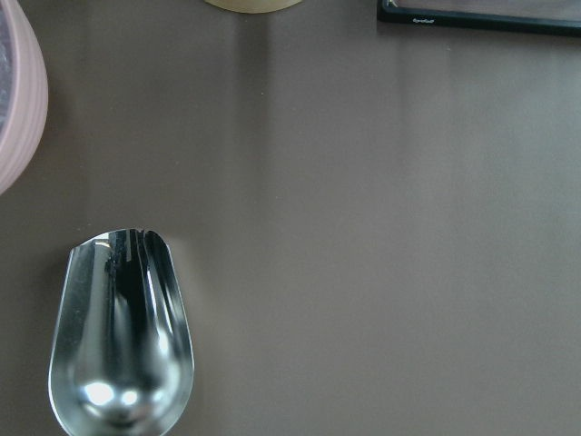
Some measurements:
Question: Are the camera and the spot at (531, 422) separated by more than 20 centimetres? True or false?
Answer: True.

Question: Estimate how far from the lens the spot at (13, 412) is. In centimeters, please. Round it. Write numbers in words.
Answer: Thirty-two centimetres.

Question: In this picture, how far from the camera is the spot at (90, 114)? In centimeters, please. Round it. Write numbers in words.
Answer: Thirty-one centimetres.

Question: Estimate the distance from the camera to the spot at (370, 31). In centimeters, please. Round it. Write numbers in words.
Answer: Thirty-two centimetres.

